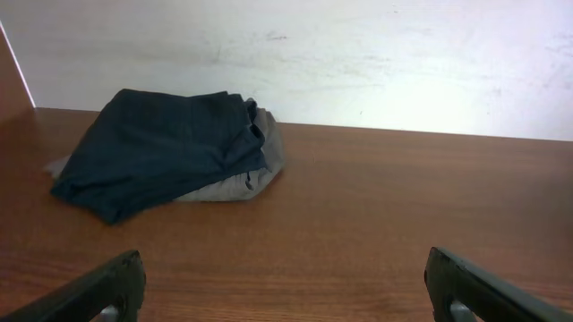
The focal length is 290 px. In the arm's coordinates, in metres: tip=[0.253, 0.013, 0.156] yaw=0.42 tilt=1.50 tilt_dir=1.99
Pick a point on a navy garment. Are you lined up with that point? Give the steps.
Navy garment: pixel (153, 153)
Going straight down, the gripper lands: below the image
Error right in the image ~ -0.169 m
Error up in the image ~ 0.266 m
Image right, in the arm's axes = (cos(yaw), sin(yaw)) = (cos(0.42), sin(0.42)) = (0.913, 0.408)
Image up, in the arm's axes = (-sin(yaw), cos(yaw)) = (-0.408, 0.913)
Move = error right * image right + error up * image up = -0.169 * (0.913, 0.408) + 0.266 * (-0.408, 0.913) = (-0.263, 0.174) m
Target = tip + move = (0.253, 0.013) + (-0.263, 0.174) = (-0.010, 0.187) m
Length of the move = sqrt((-0.263)**2 + 0.174**2) = 0.315 m
Lined up (within 0.02 m)? 0.315 >= 0.02, so no
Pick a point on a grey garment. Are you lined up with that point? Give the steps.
Grey garment: pixel (271, 150)
Going straight down, the gripper lands: below the image
Error right in the image ~ -0.018 m
Error up in the image ~ 0.357 m
Image right, in the arm's axes = (cos(yaw), sin(yaw)) = (cos(0.42), sin(0.42)) = (0.913, 0.408)
Image up, in the arm's axes = (-sin(yaw), cos(yaw)) = (-0.408, 0.913)
Move = error right * image right + error up * image up = -0.018 * (0.913, 0.408) + 0.357 * (-0.408, 0.913) = (-0.162, 0.319) m
Target = tip + move = (0.253, 0.013) + (-0.162, 0.319) = (0.091, 0.332) m
Length of the move = sqrt((-0.162)**2 + 0.319**2) = 0.358 m
Lined up (within 0.02 m)? 0.358 >= 0.02, so no
